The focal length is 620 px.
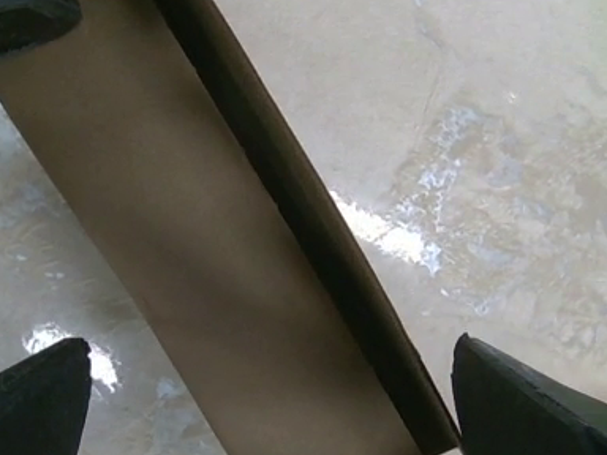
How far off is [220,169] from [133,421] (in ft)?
0.462

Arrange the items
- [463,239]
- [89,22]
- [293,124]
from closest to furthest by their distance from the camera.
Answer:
1. [89,22]
2. [293,124]
3. [463,239]

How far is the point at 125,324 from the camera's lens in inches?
10.04

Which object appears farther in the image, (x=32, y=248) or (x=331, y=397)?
(x=32, y=248)

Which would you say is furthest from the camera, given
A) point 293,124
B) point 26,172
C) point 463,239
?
point 463,239

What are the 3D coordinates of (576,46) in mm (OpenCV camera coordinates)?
(125, -83, 298)

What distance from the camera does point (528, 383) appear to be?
10.9 cm

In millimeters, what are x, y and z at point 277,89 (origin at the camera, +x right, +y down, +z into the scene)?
(-11, -58, 267)

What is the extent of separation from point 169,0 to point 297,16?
114mm

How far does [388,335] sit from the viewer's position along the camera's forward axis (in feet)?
0.577

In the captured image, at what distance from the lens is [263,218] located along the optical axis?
171 mm

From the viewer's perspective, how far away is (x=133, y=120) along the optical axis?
6.49 inches

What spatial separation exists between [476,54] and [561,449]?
0.746 ft

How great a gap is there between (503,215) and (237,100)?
0.169 metres

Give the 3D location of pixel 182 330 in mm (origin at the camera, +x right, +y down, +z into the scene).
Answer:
(-34, 29, 173)

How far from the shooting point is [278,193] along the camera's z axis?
0.561ft

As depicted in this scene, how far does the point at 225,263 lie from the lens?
0.563ft

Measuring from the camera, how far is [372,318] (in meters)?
0.176

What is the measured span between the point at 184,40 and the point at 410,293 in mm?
163

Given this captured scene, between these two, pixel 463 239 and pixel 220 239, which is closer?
pixel 220 239

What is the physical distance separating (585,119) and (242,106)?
0.200 meters

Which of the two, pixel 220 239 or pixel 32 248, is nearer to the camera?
pixel 220 239

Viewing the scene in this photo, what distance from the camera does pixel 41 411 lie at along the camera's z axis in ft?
0.372
